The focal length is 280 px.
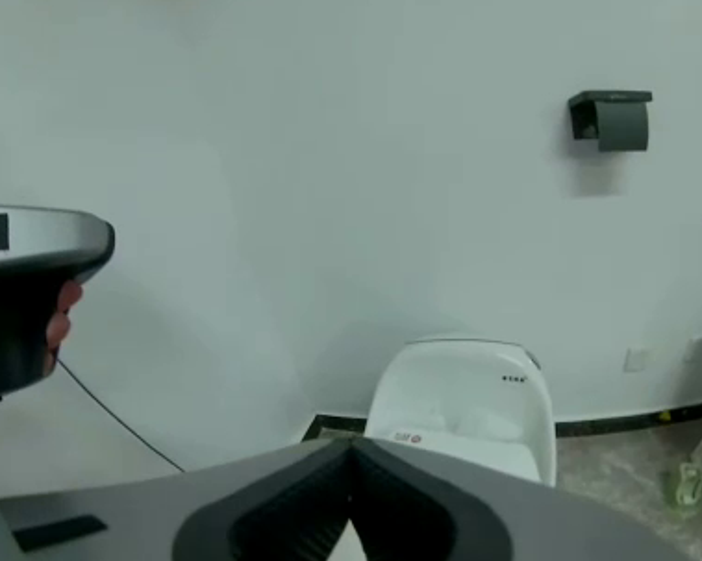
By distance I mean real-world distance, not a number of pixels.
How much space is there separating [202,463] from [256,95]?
110.7cm

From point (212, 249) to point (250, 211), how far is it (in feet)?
0.588

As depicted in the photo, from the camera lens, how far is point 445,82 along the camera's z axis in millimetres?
592

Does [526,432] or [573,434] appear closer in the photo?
[526,432]

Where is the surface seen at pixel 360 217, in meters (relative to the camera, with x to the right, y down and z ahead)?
(0.027, -0.180, 0.795)

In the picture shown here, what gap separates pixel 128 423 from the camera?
0.511 m

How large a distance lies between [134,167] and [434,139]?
2.576 ft

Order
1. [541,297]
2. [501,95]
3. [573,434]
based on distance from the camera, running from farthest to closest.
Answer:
[573,434]
[541,297]
[501,95]

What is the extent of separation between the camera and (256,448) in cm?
86.9

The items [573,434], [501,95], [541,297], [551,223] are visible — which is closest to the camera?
[501,95]

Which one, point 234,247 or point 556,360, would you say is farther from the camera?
point 234,247

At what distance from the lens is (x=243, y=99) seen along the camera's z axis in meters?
0.766

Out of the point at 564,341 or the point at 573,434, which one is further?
the point at 573,434

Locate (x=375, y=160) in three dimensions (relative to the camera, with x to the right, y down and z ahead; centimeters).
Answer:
(6.4, -32.1, 72.1)

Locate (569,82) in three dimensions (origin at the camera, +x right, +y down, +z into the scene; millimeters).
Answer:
(506, -473, 489)

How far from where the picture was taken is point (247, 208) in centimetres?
90.9

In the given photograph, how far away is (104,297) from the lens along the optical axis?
20.62 inches

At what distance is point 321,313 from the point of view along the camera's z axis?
0.970 m

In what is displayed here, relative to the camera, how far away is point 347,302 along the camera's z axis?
91.5 cm

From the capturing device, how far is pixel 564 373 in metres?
0.740

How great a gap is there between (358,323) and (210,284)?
0.496m

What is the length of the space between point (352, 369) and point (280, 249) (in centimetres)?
51.1

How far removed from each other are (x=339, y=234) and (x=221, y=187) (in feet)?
1.523
